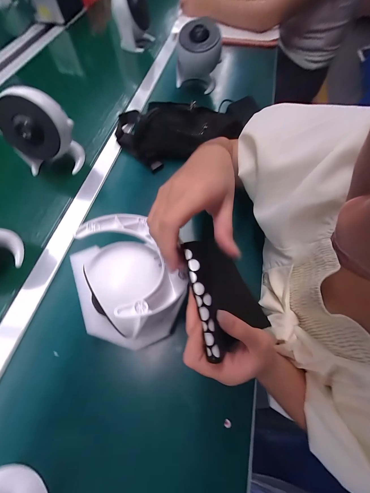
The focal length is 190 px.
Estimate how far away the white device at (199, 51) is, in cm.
53.7
